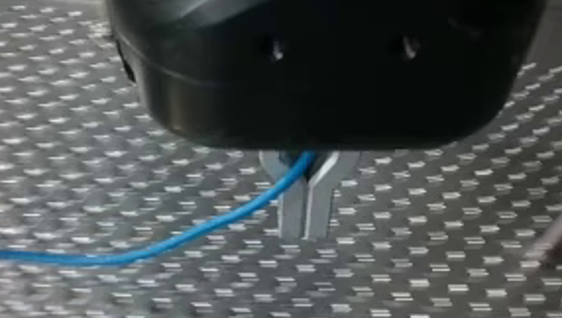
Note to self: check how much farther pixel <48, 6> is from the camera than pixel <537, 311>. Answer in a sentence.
The difference in camera distance, pixel <48, 6> minus pixel <537, 311>, is 11.9 centimeters.

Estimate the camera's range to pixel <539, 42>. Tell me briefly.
From the lens, pixel <539, 42> is about 44.5 centimeters away.

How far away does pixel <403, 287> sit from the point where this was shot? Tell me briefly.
The camera depth at pixel <403, 287> is 31.2 centimeters.

